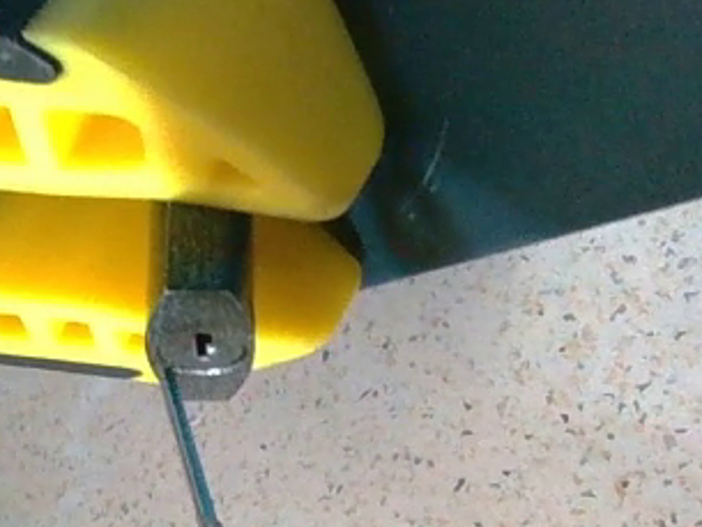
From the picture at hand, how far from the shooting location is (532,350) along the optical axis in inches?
9.72

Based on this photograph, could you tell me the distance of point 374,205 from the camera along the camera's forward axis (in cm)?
11.9

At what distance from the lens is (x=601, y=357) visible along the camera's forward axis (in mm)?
231

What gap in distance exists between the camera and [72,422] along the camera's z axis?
1.363 ft

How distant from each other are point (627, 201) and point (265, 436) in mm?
240

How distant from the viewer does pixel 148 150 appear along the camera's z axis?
9.1 centimetres

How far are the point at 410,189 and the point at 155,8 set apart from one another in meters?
0.039

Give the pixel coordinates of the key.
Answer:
[208,507]

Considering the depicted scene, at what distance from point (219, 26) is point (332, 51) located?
0.048 feet

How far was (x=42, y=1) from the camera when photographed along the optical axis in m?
0.082

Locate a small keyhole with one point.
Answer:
(201,339)

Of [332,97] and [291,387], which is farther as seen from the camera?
[291,387]

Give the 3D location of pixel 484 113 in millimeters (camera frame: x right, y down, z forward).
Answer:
(13, -15, 97)

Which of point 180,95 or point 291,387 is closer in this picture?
point 180,95

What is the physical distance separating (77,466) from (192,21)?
0.350 m

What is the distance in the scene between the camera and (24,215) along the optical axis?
0.128 meters

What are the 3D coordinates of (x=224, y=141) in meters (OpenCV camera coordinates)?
(-0.013, -0.012, 0.091)

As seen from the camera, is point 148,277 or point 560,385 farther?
point 560,385

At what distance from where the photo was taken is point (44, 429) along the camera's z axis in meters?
0.433
